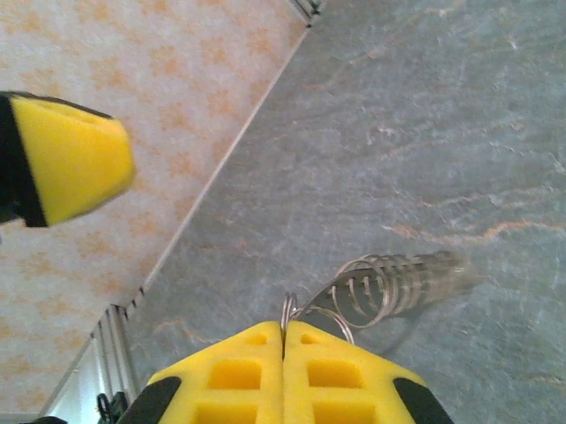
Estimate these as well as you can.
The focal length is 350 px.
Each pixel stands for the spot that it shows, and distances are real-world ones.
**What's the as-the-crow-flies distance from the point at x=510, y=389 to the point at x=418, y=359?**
The distance is about 6.3 centimetres.

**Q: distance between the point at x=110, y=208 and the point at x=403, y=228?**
Looks like 53.6 centimetres.

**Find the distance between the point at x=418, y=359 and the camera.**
That's 27.2 centimetres.

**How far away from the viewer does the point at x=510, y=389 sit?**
The depth is 22.7 centimetres.

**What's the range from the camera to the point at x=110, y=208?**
The depth is 63.8 centimetres.

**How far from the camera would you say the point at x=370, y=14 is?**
Somewhere near 50.8 centimetres.

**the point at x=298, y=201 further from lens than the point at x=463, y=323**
Yes.

